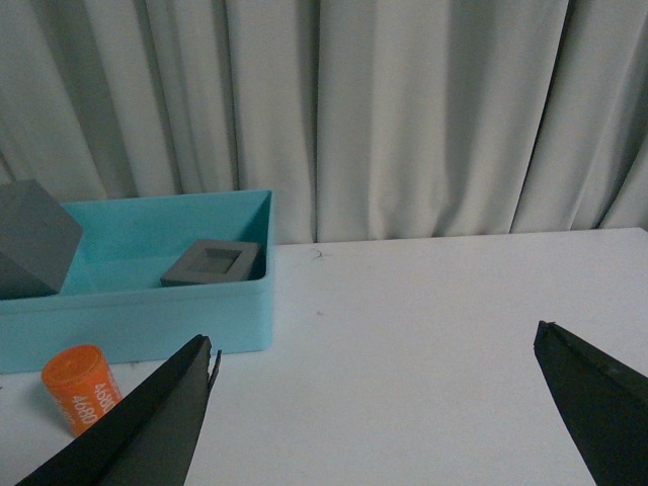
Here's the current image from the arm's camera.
If the camera were pointing due south, would the orange cylinder near column 77, row 377 be east or west of the square-recess cube near column 213, row 260? East.
Which way, right or left, should you tell someone standing behind the camera and facing the same way to turn so the orange cylinder near column 77, row 377 is straight ahead? Left.
If the camera fired its flash, would the square-recess cube near column 213, row 260 catch more of that light than the orange cylinder near column 77, row 377? No.
Hooking the square-recess cube near column 213, row 260 and towing it leftward across the picture would take it which way, toward the centre or away from the centre? Away from the centre.
Suppose the gripper picks items starting from the bottom of the frame and working up. Which of the square-recess cube near column 213, row 260 or the orange cylinder near column 77, row 377 does it pick first? The orange cylinder.
